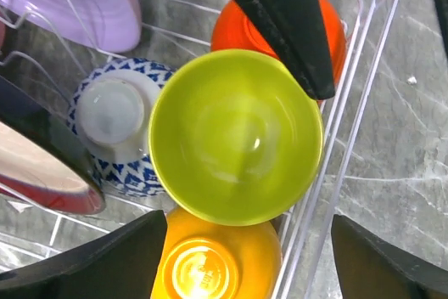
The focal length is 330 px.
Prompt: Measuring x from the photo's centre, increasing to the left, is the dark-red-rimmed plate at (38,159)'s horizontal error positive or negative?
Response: positive

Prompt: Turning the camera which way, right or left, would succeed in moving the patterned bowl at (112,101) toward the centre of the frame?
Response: left

